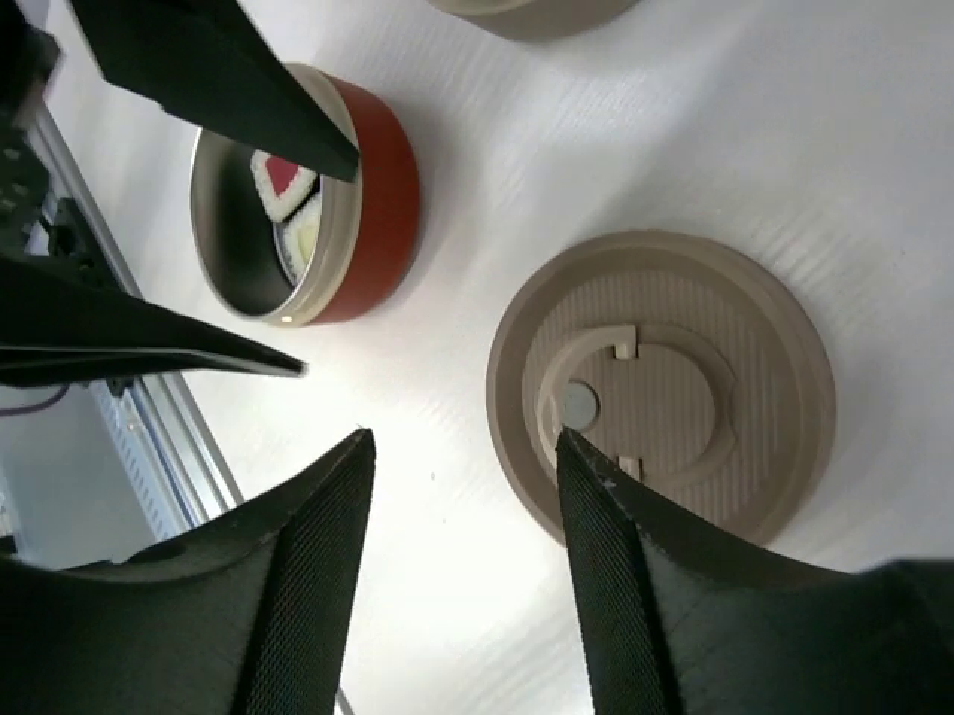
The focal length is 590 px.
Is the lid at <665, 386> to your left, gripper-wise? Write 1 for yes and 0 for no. 0
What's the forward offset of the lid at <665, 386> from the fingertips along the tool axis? 31 millimetres or so.
